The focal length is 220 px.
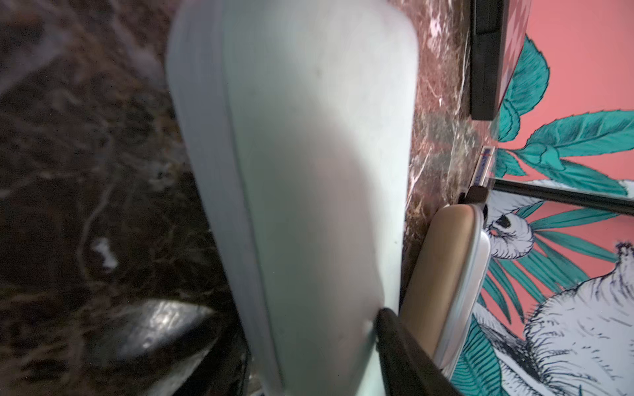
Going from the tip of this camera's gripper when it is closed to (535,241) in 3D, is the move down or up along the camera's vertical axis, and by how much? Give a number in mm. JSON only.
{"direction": "down", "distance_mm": 93}

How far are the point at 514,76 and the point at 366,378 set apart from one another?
2.077 ft

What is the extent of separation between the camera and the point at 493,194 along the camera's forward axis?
800 millimetres

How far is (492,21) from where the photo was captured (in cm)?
22.6

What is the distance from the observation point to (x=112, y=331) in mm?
67

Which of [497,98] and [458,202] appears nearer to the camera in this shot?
[497,98]

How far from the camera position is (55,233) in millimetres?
55

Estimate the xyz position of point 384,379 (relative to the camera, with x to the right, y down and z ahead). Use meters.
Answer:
(0.029, 0.068, 0.087)

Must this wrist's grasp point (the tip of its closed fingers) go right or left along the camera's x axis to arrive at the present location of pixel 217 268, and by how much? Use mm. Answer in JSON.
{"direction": "left", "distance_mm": 37}

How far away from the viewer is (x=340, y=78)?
0.057 m

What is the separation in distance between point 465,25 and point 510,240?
0.757 meters

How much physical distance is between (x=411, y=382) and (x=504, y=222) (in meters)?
0.925

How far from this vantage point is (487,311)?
2.218ft

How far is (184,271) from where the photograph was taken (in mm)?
79

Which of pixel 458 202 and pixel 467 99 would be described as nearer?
pixel 467 99

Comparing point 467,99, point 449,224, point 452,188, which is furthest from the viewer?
point 452,188

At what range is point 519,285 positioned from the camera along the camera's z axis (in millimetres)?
664

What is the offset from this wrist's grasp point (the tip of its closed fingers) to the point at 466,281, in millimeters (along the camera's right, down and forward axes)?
(147, 29, 114)

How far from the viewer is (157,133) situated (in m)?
0.065

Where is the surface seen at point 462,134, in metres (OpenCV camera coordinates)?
(0.210, -0.076, 0.309)

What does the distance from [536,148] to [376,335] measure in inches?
31.33

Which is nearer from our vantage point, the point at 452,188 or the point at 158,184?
the point at 158,184

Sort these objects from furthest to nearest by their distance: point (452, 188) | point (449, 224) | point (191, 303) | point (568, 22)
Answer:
point (568, 22) > point (452, 188) > point (449, 224) > point (191, 303)

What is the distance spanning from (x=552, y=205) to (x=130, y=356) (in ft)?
3.388

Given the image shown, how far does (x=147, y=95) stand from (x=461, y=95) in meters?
0.322

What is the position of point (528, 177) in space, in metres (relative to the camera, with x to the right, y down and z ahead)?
(0.689, -0.045, 0.704)

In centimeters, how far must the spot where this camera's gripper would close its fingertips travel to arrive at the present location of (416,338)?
17.0
